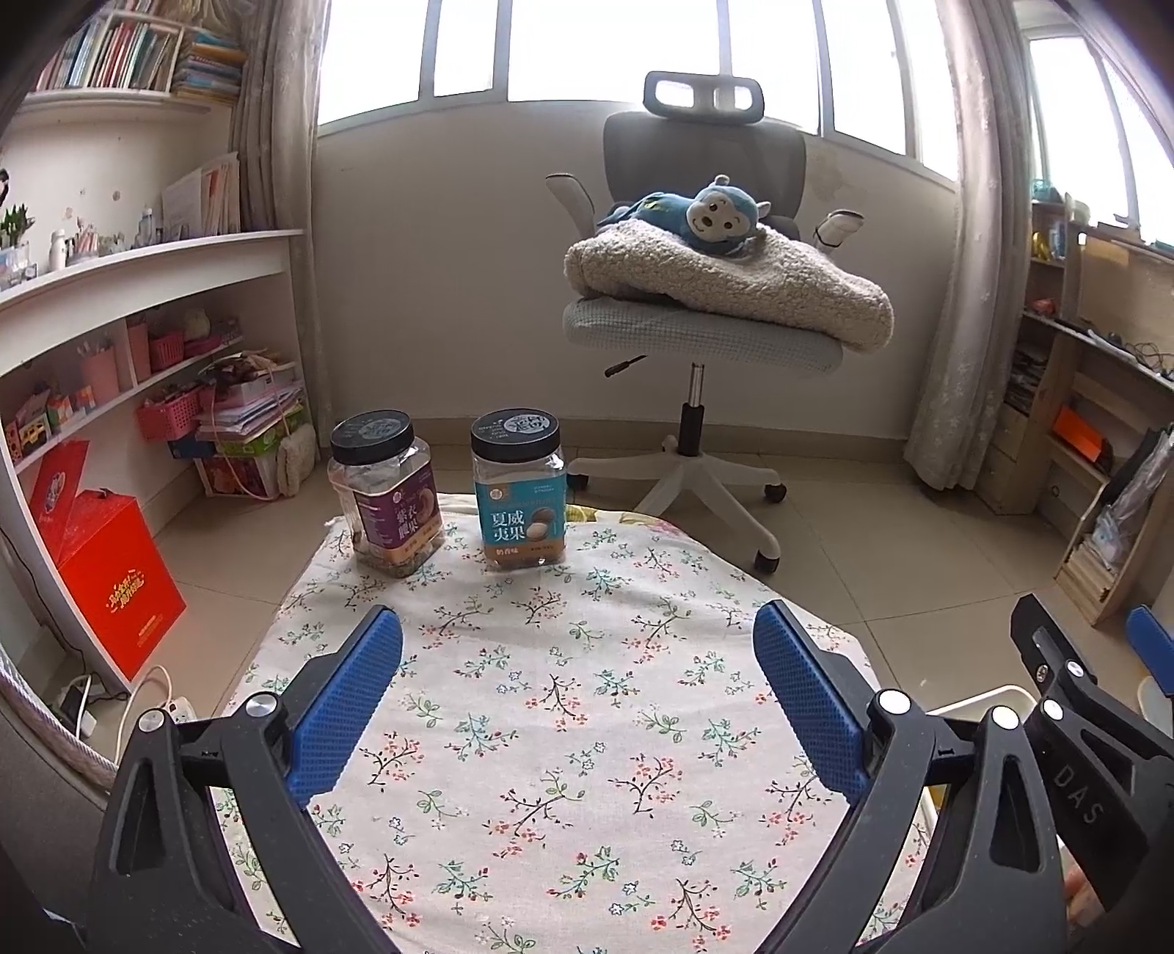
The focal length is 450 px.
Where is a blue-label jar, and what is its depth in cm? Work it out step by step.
Pixel: (522, 500)
Endpoints: (512, 408), (531, 567)
Span in the image = √((531 − 512)² + (567 − 408)²) = 160 px
Physical span ≈ 17.7 cm
Distance from the camera = focal length × physical span / span in the image = 450 × 17.7 / 160 = 49.8 cm
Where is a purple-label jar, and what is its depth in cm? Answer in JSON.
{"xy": [389, 500], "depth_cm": 43.4}
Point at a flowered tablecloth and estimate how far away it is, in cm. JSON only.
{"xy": [558, 742], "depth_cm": 31.8}
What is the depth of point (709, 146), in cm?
86.3
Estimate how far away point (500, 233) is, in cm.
111.5
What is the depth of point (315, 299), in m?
1.074
